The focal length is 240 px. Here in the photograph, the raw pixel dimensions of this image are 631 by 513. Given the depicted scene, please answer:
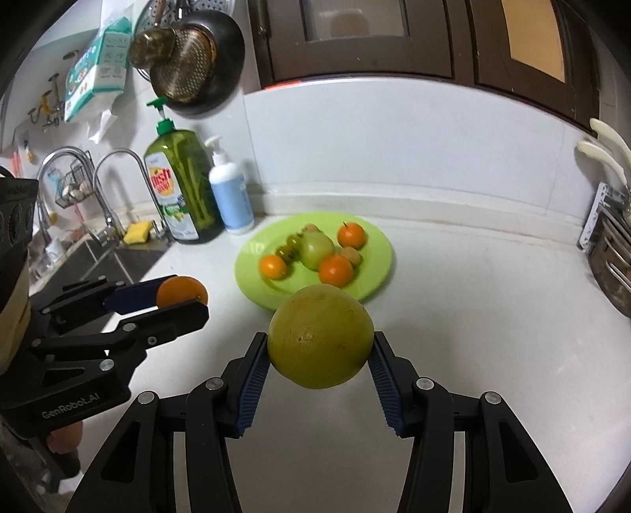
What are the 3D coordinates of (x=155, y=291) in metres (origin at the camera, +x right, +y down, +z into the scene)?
(-0.111, 0.013, 0.138)

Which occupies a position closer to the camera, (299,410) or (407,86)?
(299,410)

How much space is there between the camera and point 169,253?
17.04 inches

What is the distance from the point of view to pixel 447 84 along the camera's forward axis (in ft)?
0.828

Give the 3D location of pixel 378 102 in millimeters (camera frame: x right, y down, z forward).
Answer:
(94, -263, 305)

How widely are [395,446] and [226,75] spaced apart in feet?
1.785

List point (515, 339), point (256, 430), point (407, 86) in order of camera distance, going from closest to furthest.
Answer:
point (256, 430) < point (515, 339) < point (407, 86)

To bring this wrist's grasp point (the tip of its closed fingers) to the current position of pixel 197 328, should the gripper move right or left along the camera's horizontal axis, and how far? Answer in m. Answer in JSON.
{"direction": "left", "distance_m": 0.071}

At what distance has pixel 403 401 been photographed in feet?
0.224

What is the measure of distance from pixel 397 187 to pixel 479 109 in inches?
8.27

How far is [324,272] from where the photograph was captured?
11.31 inches

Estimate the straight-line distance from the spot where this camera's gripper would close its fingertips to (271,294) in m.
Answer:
0.178

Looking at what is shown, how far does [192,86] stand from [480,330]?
573 mm

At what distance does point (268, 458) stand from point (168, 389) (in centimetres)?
14.1

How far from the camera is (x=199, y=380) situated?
0.742ft

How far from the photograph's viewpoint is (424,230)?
389 millimetres

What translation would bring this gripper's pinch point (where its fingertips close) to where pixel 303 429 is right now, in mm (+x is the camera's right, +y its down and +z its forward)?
(-15, 104, 55)

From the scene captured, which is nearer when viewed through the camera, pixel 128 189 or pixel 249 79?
pixel 249 79

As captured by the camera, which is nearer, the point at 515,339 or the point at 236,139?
the point at 515,339

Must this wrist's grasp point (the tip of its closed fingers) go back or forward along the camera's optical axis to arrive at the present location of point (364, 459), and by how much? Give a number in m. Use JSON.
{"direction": "forward", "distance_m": 0.028}

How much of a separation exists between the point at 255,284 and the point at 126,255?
0.480 meters

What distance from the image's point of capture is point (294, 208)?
1.522 ft

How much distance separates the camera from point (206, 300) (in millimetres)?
138

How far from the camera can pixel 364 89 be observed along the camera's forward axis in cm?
29.5

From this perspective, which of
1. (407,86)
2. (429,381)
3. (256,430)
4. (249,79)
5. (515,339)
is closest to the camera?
(429,381)

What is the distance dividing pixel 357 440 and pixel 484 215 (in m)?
0.413

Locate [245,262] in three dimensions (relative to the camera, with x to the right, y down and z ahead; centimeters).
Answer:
(-10.8, -1.3, 34.6)
